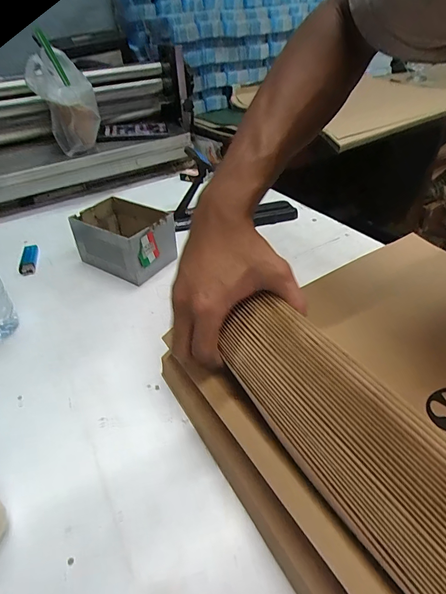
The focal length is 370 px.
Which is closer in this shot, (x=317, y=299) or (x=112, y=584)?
(x=112, y=584)

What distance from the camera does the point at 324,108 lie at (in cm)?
35.9

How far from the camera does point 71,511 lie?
0.321 metres

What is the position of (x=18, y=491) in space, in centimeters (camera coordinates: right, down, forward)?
(-18.5, 17.6, 33.6)

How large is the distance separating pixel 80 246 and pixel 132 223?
10.7 cm

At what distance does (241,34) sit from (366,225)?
26.21 inches

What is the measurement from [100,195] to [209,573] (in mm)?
789

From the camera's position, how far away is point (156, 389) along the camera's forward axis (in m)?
0.420

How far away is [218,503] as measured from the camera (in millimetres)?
320

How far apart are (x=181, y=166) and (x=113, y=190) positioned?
181 mm

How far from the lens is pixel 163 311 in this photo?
0.520 meters

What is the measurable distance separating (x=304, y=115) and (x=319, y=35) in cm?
6.8

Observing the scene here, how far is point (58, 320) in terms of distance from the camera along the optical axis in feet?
1.679

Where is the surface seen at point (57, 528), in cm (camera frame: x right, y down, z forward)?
(-13.8, 19.3, 31.0)

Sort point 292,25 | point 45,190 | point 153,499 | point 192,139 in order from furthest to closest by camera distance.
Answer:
point 292,25 → point 192,139 → point 45,190 → point 153,499

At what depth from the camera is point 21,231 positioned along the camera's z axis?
69.7 cm

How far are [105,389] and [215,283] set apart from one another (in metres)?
0.221

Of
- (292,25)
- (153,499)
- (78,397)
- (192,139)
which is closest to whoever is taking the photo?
(153,499)

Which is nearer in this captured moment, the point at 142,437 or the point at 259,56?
the point at 142,437

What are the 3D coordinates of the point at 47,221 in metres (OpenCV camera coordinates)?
(-0.362, -0.156, 0.756)

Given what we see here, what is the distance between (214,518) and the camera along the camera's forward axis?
31.1 centimetres

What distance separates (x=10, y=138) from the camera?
30.04 inches

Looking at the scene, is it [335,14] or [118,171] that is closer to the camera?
[335,14]
